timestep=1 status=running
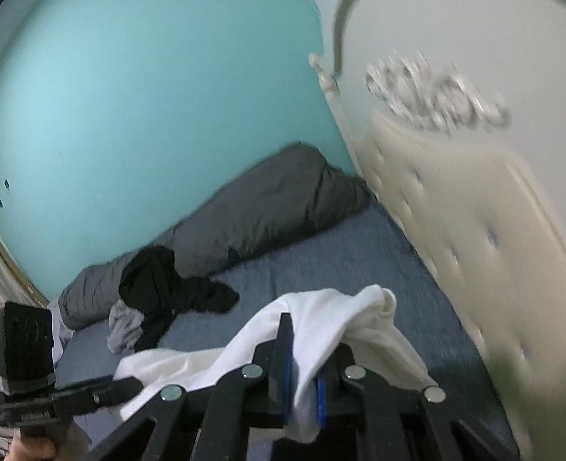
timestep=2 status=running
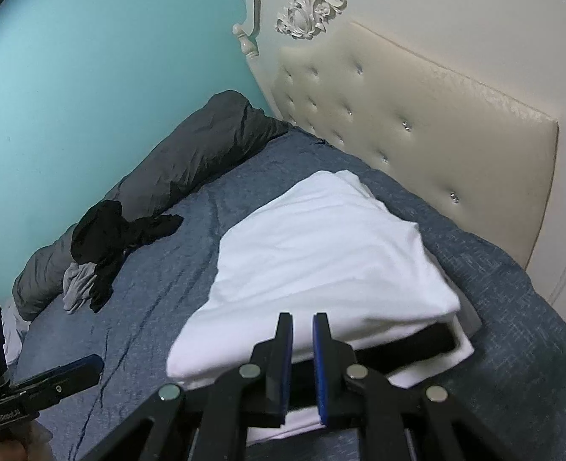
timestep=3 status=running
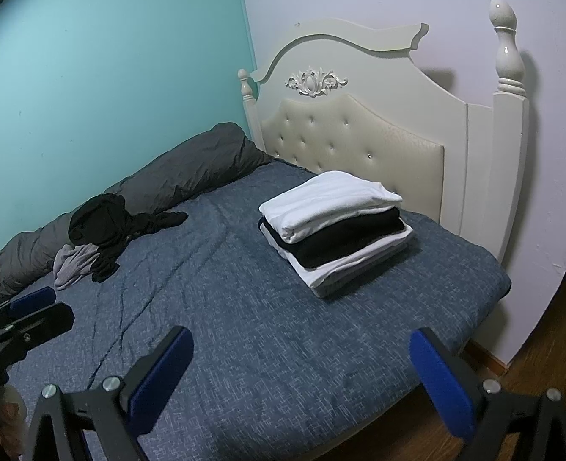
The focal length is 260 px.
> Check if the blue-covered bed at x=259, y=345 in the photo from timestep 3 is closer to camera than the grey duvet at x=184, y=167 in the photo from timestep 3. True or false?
True
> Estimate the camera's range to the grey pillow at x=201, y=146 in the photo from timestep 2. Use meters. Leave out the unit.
0.930
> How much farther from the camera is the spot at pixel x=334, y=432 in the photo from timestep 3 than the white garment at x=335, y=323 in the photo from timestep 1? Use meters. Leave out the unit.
0.185
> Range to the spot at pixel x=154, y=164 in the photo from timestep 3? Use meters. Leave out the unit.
1.168
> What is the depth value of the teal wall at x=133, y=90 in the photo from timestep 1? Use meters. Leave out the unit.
0.843
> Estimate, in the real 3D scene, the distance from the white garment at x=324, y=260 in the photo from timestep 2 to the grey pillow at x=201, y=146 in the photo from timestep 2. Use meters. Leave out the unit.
0.865
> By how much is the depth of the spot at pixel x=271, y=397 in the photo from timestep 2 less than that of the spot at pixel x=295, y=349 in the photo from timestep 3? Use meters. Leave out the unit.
0.365
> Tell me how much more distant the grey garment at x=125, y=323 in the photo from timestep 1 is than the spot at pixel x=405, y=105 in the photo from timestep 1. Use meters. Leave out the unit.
0.532
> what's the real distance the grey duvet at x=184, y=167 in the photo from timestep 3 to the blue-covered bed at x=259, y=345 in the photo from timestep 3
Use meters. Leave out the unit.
0.962
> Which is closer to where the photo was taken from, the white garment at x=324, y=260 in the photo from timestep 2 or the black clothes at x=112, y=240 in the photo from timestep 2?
white garment
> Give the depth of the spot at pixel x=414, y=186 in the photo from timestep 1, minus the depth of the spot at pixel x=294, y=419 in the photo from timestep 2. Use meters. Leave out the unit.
0.243
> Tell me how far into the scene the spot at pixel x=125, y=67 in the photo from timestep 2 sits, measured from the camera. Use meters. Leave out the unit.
0.846
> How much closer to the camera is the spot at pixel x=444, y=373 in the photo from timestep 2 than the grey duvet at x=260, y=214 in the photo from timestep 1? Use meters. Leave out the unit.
0.644
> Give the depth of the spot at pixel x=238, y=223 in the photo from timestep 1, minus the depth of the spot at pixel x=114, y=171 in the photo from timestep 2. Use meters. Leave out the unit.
-0.183
